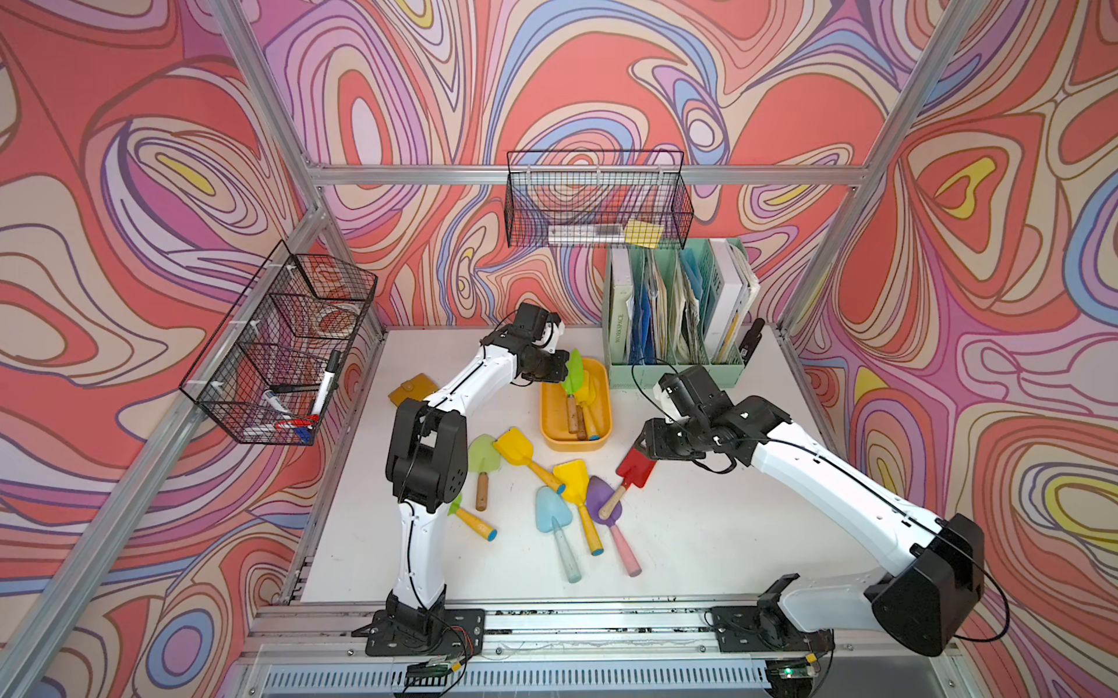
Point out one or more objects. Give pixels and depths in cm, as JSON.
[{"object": "black stapler", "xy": [753, 337], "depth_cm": 117.1}, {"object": "white book in organizer", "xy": [734, 304], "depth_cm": 98.6}]
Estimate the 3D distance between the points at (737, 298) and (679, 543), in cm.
54.9
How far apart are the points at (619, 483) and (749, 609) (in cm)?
32.3
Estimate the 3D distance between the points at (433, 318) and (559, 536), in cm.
72.6
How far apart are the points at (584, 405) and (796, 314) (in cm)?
67.4
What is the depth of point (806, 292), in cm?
115.8
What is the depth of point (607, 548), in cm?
84.2
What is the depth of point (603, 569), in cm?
82.4
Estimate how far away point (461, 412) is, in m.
0.564
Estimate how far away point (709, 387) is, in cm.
61.0
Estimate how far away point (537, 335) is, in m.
0.805
